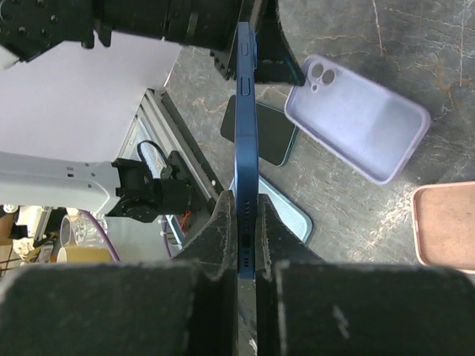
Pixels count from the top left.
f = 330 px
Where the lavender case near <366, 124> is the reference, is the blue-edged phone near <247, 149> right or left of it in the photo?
Left
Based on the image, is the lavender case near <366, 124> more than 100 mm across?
Nope
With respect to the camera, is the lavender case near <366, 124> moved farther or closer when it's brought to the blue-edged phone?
Closer
